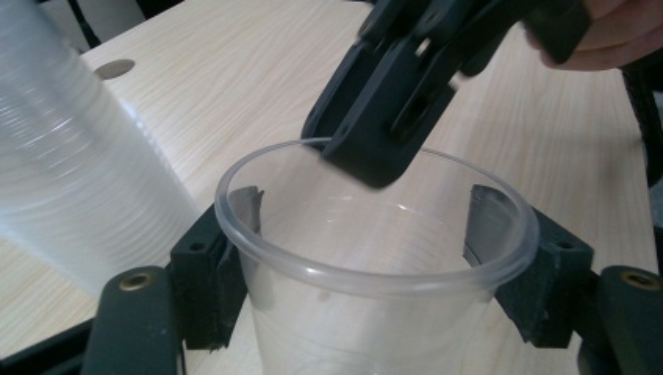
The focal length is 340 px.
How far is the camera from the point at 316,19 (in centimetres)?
43.9

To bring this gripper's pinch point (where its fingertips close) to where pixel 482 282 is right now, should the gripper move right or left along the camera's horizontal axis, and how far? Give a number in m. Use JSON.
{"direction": "right", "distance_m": 0.017}

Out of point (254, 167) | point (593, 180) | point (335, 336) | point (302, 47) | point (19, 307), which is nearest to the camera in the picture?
point (335, 336)

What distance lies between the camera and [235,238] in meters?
0.068

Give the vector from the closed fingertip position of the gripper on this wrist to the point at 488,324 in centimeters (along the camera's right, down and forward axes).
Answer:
(6.7, 6.0, 5.2)

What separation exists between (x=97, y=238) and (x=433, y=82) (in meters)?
0.145

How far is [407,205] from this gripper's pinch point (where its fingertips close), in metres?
0.031

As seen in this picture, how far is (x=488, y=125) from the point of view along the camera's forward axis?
26.5 cm

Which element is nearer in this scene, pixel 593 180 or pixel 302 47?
pixel 593 180

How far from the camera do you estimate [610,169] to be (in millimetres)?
223

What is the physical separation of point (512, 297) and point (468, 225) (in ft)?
0.092

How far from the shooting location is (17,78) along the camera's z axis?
4.24 inches

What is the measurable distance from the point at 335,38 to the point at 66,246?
1.127ft

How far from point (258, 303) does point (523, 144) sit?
0.784 ft

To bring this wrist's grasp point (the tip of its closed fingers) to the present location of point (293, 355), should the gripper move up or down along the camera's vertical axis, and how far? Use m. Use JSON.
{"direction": "down", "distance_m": 0.031}

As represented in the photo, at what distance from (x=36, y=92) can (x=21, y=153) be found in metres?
0.021

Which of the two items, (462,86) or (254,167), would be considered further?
(462,86)

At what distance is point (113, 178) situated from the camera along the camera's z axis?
5.37 inches

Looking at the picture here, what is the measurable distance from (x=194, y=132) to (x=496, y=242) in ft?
0.888

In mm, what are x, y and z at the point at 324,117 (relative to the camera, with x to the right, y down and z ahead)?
(-2, -25, 121)

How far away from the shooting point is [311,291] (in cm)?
6.4

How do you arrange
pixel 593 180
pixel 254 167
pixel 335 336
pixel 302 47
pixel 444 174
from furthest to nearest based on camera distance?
1. pixel 302 47
2. pixel 593 180
3. pixel 444 174
4. pixel 254 167
5. pixel 335 336

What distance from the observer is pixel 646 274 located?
0.065m

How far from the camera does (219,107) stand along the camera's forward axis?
1.049 feet

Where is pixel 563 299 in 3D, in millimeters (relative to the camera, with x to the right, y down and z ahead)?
(49, 24, 71)

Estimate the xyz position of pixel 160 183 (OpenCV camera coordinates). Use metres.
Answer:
(-0.081, -0.002, 0.162)

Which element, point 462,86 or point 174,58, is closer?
point 462,86
